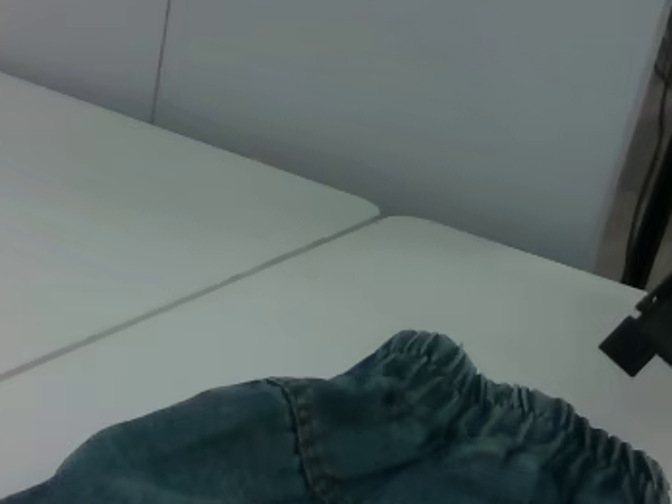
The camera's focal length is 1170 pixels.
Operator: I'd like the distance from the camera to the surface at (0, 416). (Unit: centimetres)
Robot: About 48.3 cm
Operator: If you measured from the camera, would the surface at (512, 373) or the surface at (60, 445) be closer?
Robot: The surface at (60, 445)
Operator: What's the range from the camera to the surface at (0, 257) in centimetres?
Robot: About 64.0 cm
